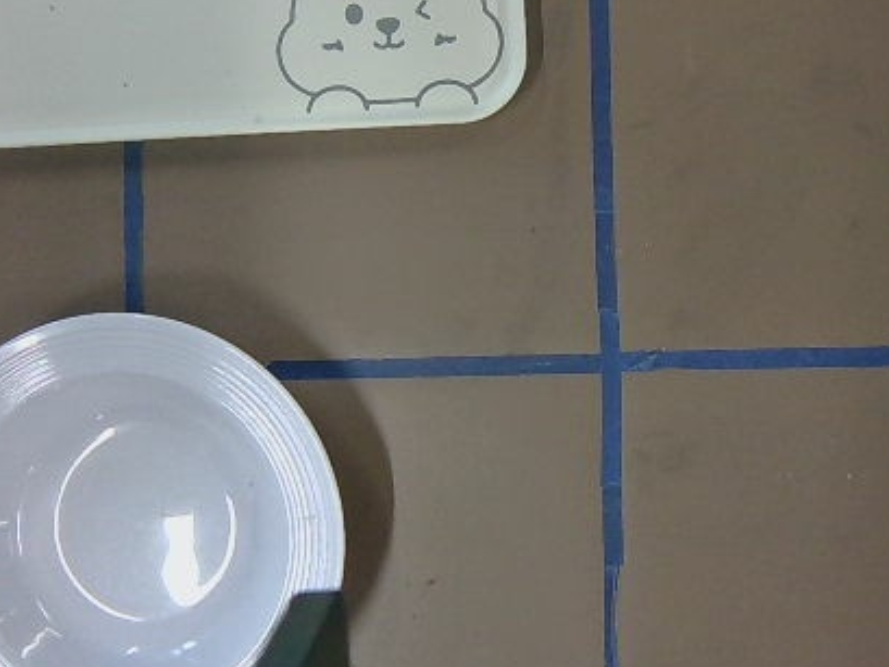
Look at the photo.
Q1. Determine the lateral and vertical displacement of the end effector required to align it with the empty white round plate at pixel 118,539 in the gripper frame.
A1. 248 mm to the left and 127 mm down

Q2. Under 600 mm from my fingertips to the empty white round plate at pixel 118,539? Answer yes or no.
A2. yes

